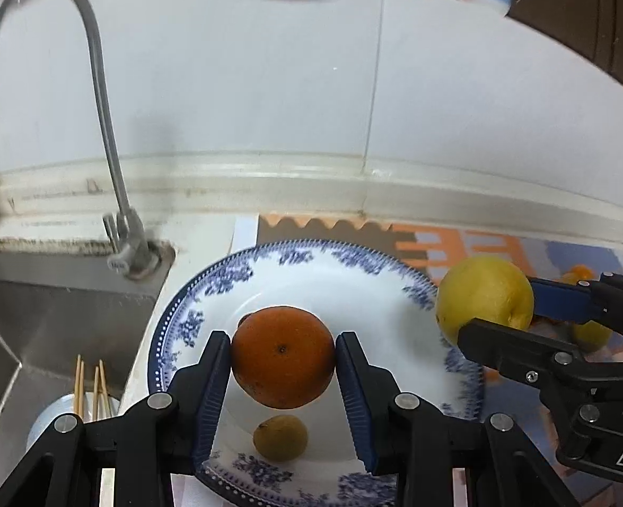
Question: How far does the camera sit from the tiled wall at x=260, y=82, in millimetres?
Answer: about 273 millimetres

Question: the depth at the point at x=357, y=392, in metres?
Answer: about 0.084 metres

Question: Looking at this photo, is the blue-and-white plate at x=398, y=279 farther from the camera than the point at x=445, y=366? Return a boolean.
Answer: true

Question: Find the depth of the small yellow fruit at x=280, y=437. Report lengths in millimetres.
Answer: about 143 millimetres

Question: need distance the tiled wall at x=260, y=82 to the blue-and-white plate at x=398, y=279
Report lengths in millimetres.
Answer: about 216 millimetres

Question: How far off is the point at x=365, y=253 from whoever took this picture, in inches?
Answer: about 11.0 inches

